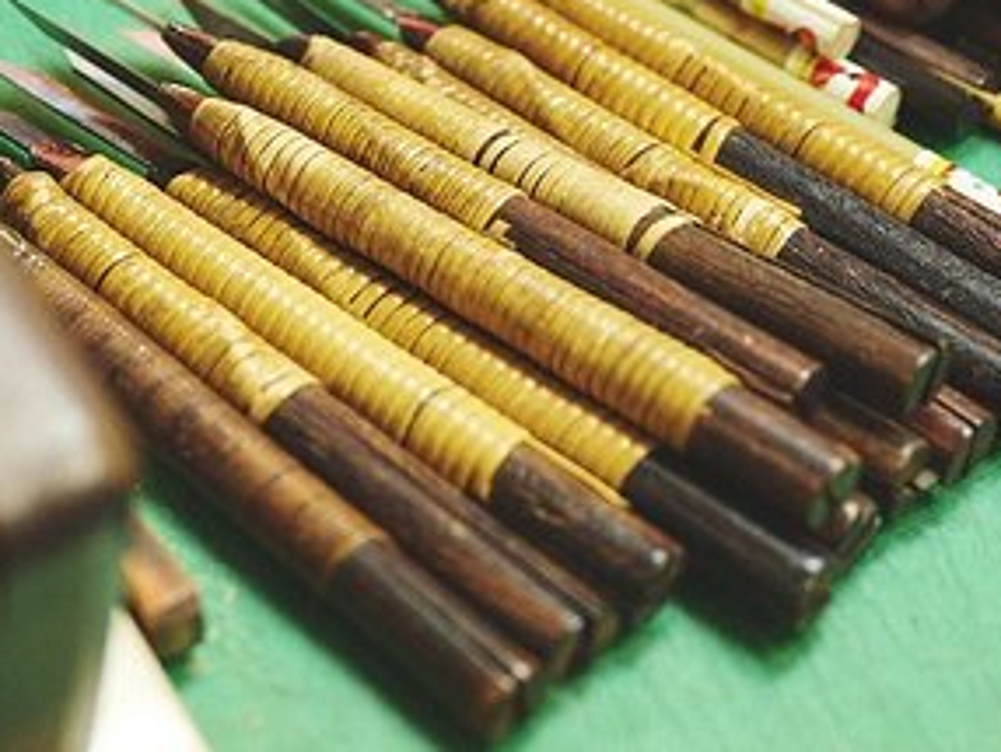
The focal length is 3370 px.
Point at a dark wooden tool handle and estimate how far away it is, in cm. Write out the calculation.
Pixel: (302, 519)
Edges: (26, 264), (519, 718)
Apparent size = sqrt((519 - 26)^2 + (718 - 264)^2) = 670 px
Physical size: about 9.5 cm
Distance from the camera = focal length * physical size / apparent size = 3370 * 9.5 / 670 = 47.8 cm
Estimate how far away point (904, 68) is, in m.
0.578
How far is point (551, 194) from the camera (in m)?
0.528
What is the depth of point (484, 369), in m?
0.504
